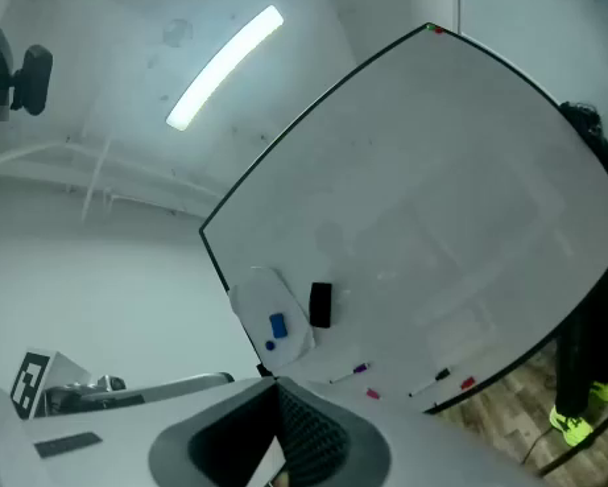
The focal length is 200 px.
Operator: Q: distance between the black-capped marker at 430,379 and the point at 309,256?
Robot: Roughly 43 cm.
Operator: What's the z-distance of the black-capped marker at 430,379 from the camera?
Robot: Roughly 37 cm.
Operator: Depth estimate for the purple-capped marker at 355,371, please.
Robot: Roughly 44 cm.
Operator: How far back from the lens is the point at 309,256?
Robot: Roughly 55 cm.
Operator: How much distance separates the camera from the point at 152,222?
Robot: Roughly 192 cm.
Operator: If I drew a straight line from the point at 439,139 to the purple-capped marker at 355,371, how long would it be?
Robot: Roughly 62 cm.
